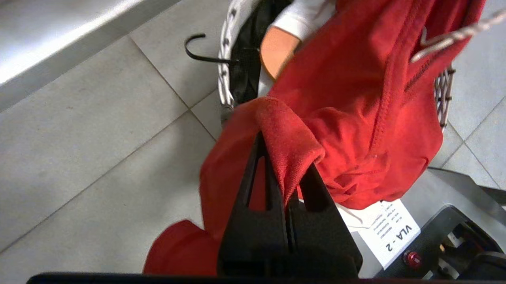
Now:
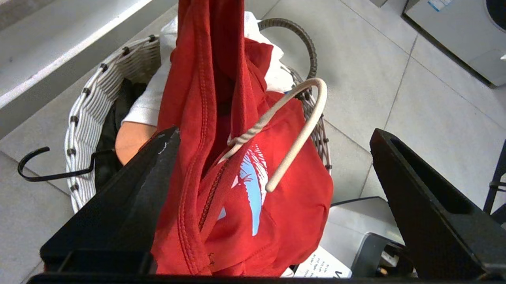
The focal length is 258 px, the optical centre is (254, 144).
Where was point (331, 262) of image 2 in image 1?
[404, 216]
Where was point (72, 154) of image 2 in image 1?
[226, 44]
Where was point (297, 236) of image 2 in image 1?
[396, 176]
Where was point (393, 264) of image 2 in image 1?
[455, 245]
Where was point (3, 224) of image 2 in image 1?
[127, 101]
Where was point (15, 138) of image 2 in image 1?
[144, 31]
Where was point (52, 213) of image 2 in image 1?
[162, 104]
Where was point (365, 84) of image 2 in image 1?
[484, 62]
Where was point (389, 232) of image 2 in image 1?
[470, 212]
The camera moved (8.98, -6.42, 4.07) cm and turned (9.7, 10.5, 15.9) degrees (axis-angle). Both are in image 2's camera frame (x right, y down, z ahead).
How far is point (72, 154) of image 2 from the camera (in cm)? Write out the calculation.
Match in image 1: (226, 44)
Lens distortion: small
With the camera's turn undone = (226, 44) rotated by (-9.7, -10.5, -15.9) degrees = (159, 106)
Shift in x = 159 - 72 = 87 px
Pixels from centre = 159 - 254 = -95 px
Depth = (focal length * move right - pixels from centre * move ahead) / shift = (258 * 8.98 - (-95) * 4.07) / 87 = (2316.84 - (-386.65)) / 87 = 2703.49 / 87 = 31.1 cm
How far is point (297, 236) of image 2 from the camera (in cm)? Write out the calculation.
Match in image 1: (396, 176)
Lens distortion: small
With the camera's turn undone = (396, 176) rotated by (-9.7, -10.5, -15.9) degrees = (351, 185)
Shift in x = 351 - 297 = 54 px
Pixels from centre = 351 - 254 = 97 px
Depth = (focal length * move right - pixels from centre * move ahead) / shift = (258 * 8.98 - 97 * 4.07) / 54 = (2316.84 - 394.79) / 54 = 1922.05 / 54 = 35.6 cm
